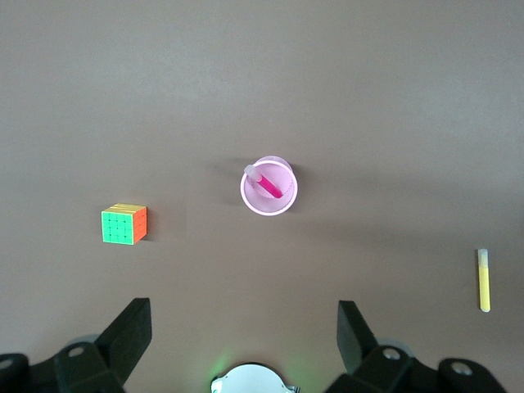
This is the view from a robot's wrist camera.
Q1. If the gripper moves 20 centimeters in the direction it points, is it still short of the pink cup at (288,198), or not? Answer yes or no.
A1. yes

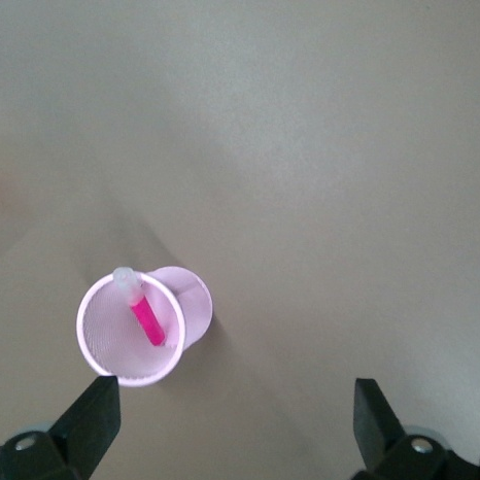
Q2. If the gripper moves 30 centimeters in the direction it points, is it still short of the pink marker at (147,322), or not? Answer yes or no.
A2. no

